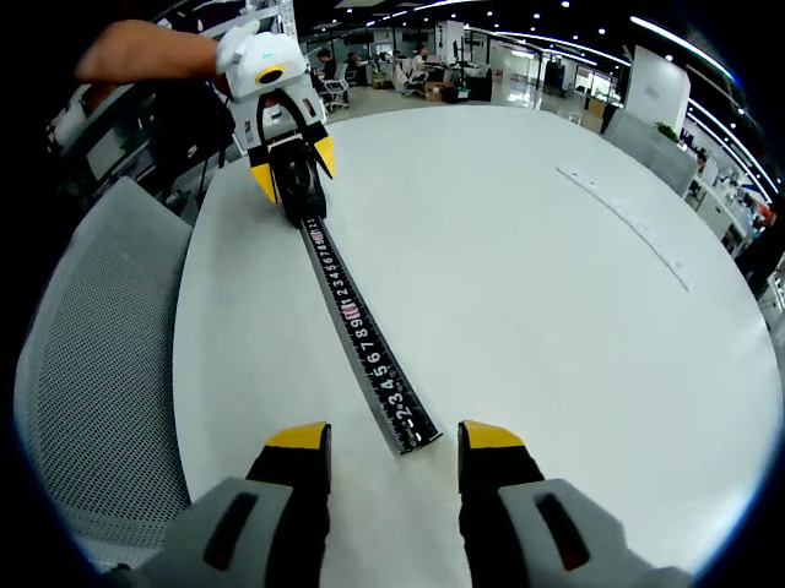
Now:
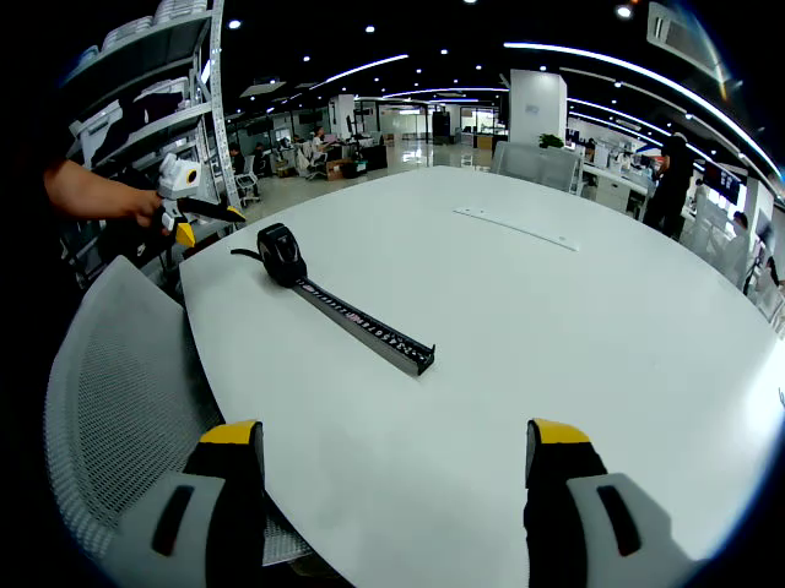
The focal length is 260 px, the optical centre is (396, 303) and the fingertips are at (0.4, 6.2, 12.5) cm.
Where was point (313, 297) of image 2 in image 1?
[315, 253]
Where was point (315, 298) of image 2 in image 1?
[317, 256]
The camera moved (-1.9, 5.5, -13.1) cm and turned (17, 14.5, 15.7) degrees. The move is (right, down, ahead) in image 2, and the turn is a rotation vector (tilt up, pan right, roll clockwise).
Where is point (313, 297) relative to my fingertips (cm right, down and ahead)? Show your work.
In image 1: (315, 253)
Lens distortion: small
Corrected for the turn = (315, 253) rotated by (-17, -14.5, -15.7) degrees = (234, 366)
Parallax in x = 234 - 313 = -79 px
Pixels from centre = 234 - 396 = -162 px
Depth = (focal length · move right - pixels from centre · move ahead) / parallax = (260 · (-1.9) - (-162) · (-13.1)) / (-79) = (-494 - 2122.2) / (-79) = -2616.2 / (-79) = 33.1 cm
Right of the camera ≈ -10.9 cm
Down from the camera ≈ -0.9 cm
Offset = (right, down, depth) - fingertips = (-10.9, -0.9, 33.1) - (0.4, 6.2, 12.5) = (-11.3, -7.1, 20.6) cm
Between the fingers? no
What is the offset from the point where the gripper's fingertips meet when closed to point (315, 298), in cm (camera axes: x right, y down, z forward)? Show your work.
In image 1: (317, 256)
Lens distortion: small
Corrected for the turn = (317, 256) rotated by (-17, -14.5, -15.7) degrees = (237, 368)
Parallax in x = 237 - 315 = -78 px
Pixels from centre = 237 - 396 = -159 px
Depth = (focal length · move right - pixels from centre · move ahead) / parallax = (260 · (-1.9) - (-159) · (-13.1)) / (-78) = (-494 - 2082.9) / (-78) = -2576.9 / (-78) = 33.0 cm
Right of the camera ≈ -10.6 cm
Down from the camera ≈ -0.7 cm
Offset = (right, down, depth) - fingertips = (-10.6, -0.7, 33.0) - (0.4, 6.2, 12.5) = (-11.0, -6.9, 20.5) cm
Between the fingers? no
